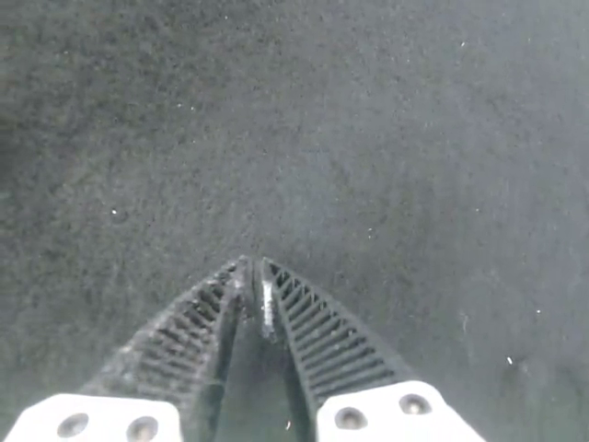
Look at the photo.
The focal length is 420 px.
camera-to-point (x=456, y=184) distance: 20.0 cm
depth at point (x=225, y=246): 15.9 cm
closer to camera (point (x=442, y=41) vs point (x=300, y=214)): point (x=300, y=214)
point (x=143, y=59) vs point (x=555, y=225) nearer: point (x=143, y=59)
